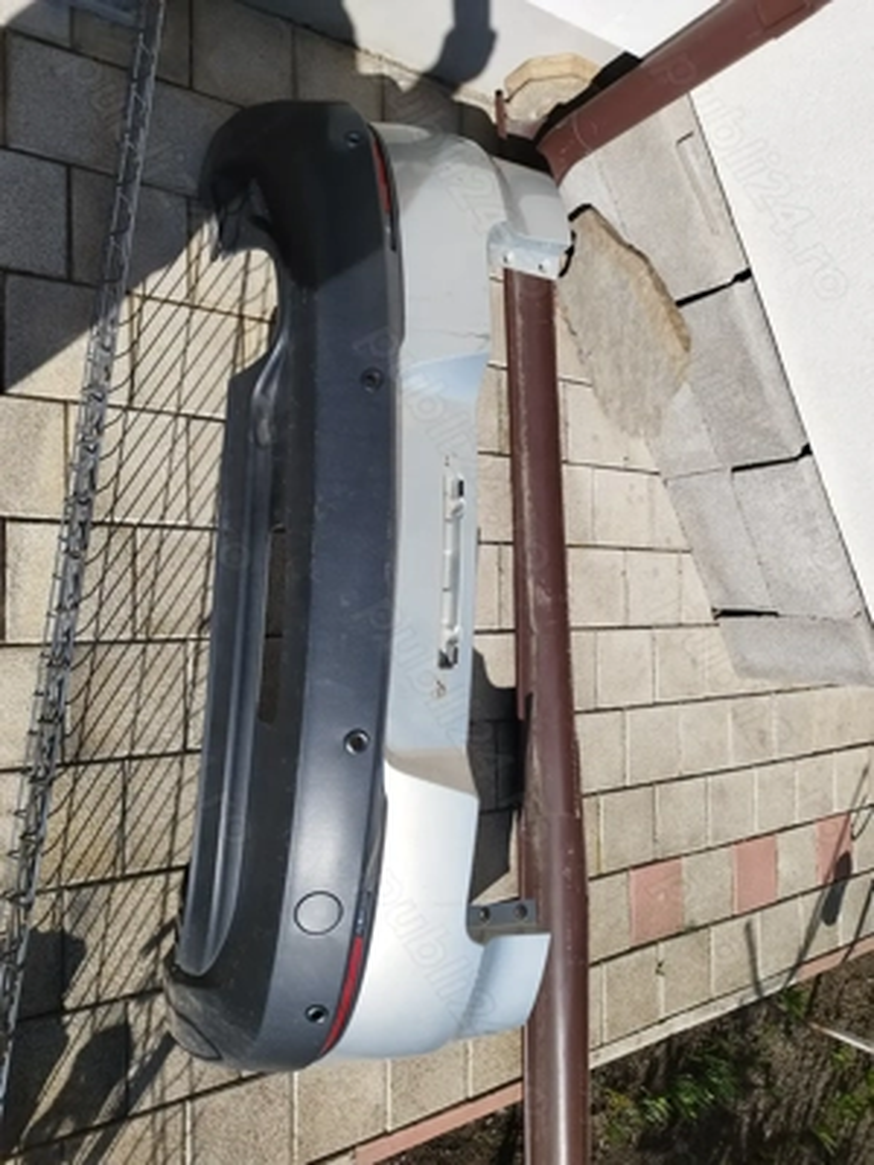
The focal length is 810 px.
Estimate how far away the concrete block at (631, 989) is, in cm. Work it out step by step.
Edges: (654, 948), (605, 1041)
Actual span ≈ 26.6 cm
Span in pixels = √((654 - 605)² + (1041 - 948)²) = 105 px
Distance from the camera = focal length · actual span / span in pixels = 810 · 26.6 / 105 = 205.2 cm
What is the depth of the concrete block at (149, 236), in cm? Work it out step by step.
Edges: (71, 227), (187, 227)
Actual span ≈ 20.8 cm
Span in pixels = 187 - 71 = 116 px
Distance from the camera = focal length · actual span / span in pixels = 810 · 20.8 / 116 = 145.2 cm
